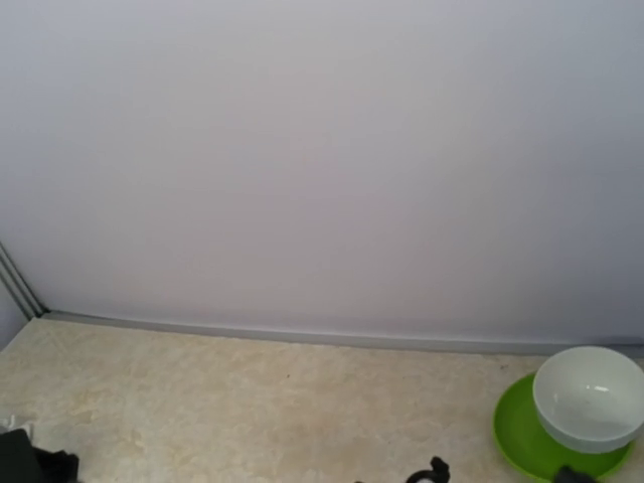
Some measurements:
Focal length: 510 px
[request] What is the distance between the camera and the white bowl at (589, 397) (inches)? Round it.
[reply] 19
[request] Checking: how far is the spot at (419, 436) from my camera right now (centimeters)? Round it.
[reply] 55
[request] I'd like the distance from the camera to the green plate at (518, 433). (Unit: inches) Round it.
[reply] 20
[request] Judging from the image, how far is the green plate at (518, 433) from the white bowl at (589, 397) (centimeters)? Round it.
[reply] 8
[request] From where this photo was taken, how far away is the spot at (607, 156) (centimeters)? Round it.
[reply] 47
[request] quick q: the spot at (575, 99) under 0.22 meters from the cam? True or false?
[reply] false
